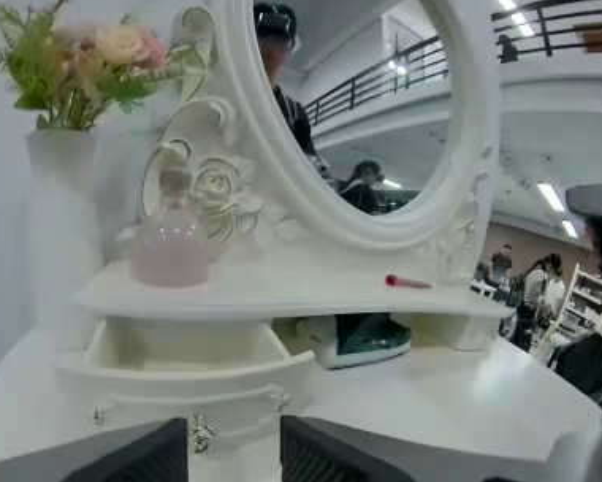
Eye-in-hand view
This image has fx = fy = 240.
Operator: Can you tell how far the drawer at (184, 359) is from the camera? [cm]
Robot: 19.2 centimeters
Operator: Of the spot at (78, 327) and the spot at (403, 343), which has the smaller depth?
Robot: the spot at (78, 327)
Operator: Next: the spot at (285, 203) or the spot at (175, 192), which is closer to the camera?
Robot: the spot at (175, 192)
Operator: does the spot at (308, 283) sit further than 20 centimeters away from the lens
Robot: yes
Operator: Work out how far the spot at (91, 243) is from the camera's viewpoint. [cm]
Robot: 19.4 centimeters
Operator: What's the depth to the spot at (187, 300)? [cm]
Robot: 17.2 centimeters
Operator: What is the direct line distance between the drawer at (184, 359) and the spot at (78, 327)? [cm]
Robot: 13.0 centimeters
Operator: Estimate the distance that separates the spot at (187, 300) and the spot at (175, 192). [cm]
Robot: 10.5 centimeters
